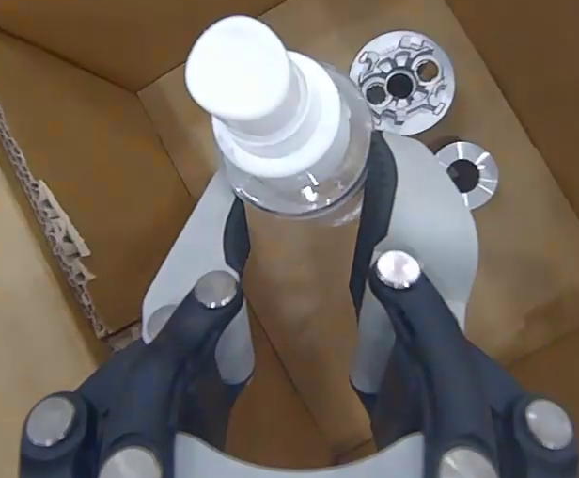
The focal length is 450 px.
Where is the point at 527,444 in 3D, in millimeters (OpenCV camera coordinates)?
(35, 30, 70)

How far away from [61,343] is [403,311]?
0.136m

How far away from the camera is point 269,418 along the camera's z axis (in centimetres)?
27.0

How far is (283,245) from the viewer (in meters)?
0.318

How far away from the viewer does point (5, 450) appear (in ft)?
0.583

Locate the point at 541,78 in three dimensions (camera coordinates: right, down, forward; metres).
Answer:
(0.135, -0.082, 0.225)

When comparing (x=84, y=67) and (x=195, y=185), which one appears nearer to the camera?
(x=84, y=67)

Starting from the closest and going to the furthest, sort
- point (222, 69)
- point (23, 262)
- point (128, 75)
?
point (222, 69), point (23, 262), point (128, 75)

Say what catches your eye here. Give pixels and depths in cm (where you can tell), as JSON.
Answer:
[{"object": "clear bottle", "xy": [298, 157]}, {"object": "larger perforated disc", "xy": [400, 89], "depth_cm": 24.1}]

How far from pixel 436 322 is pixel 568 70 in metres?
0.185

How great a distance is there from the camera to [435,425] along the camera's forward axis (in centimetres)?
7.0

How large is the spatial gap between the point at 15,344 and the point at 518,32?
0.266 meters

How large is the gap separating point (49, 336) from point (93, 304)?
0.017 meters

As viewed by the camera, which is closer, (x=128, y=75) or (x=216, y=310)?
(x=216, y=310)

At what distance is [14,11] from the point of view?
0.191 m

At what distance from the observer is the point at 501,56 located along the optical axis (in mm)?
253

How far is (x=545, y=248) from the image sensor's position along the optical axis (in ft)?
0.954

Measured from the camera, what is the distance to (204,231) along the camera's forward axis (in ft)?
0.353
